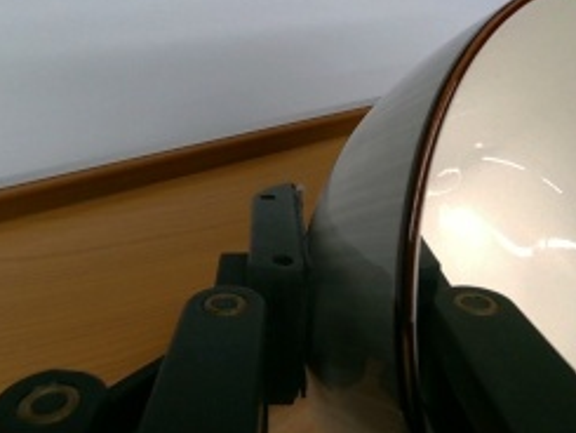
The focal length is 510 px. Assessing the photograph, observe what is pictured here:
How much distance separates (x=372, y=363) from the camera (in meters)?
0.076

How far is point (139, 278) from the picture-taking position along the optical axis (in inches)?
6.13

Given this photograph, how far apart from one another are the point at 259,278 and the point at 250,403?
1.19 inches

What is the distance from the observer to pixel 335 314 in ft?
0.281

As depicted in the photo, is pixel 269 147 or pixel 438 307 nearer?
pixel 438 307

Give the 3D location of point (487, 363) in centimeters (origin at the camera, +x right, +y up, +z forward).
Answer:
(2.4, -1.8, 6.2)

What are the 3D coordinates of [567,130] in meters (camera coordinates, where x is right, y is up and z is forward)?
(0.084, 0.026, 0.153)

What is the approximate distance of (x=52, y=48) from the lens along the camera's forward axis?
0.159 m

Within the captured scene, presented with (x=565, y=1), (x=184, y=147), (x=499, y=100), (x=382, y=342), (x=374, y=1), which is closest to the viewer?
(x=382, y=342)

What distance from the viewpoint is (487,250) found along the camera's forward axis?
0.533ft

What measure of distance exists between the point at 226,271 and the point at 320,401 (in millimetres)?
29

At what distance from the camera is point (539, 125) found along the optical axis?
5.97 inches

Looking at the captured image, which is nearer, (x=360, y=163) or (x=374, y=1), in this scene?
(x=360, y=163)

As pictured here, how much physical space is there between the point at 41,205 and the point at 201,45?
7.8 cm

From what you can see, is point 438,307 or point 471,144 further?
point 471,144

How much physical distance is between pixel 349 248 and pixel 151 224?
91 mm

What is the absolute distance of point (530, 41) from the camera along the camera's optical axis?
122 mm

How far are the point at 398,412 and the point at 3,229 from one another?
0.121 meters

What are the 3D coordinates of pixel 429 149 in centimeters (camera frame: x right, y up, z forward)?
(2.1, 1.0, 7.8)

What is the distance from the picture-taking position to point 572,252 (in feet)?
0.549

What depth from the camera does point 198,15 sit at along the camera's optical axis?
0.182 metres

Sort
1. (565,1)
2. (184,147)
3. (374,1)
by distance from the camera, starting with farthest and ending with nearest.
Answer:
(374,1)
(184,147)
(565,1)

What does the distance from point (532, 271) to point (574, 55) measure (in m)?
0.069
